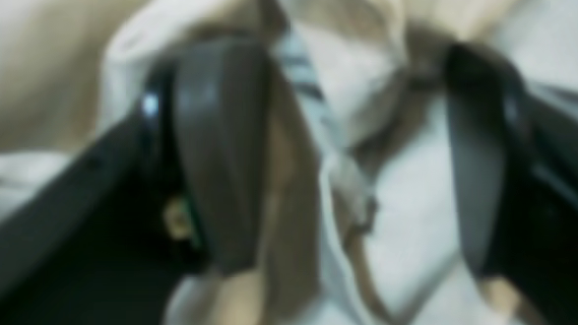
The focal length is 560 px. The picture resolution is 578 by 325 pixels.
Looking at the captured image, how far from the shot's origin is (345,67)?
12.7 centimetres

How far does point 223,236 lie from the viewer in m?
0.12

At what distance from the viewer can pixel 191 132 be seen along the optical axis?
0.11 metres

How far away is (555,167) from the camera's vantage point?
0.10 meters

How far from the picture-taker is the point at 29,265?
0.268 ft

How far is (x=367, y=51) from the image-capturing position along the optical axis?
127mm

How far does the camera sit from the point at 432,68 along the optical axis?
0.444 ft
